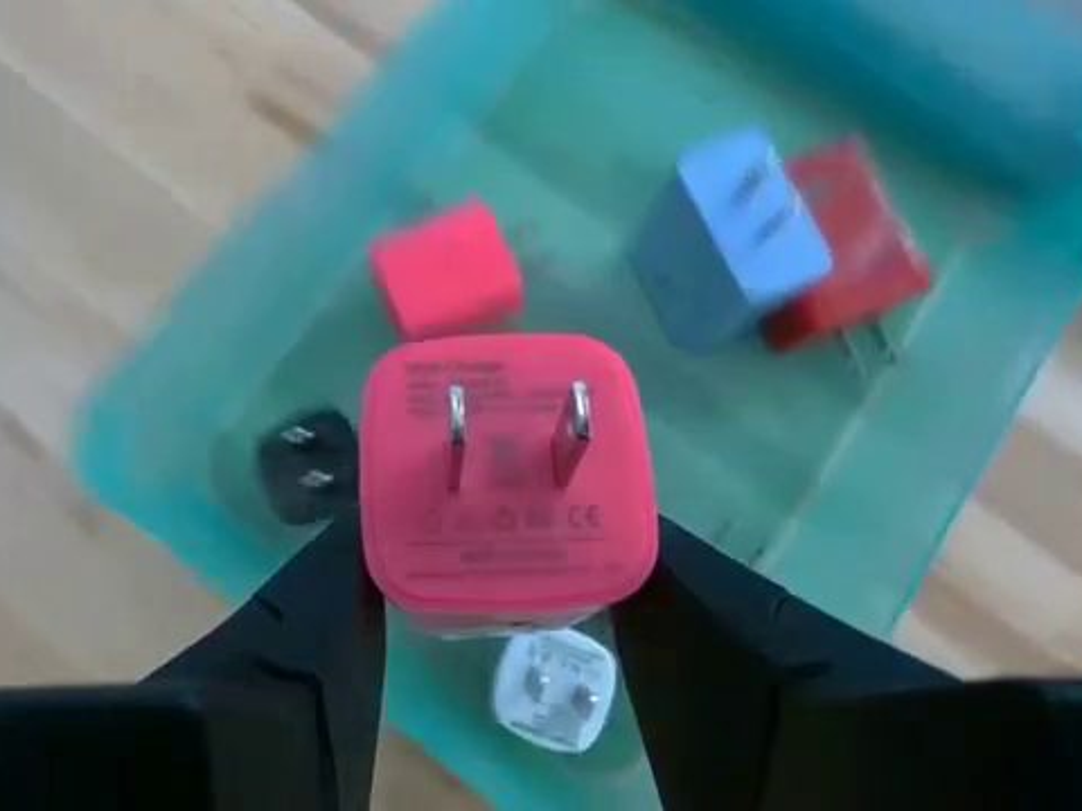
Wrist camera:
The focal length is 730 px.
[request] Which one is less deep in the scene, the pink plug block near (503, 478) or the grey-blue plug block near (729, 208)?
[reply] the pink plug block
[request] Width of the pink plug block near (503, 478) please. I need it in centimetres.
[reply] around 3.4 cm
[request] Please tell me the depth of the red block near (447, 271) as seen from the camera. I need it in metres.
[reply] around 0.217 m
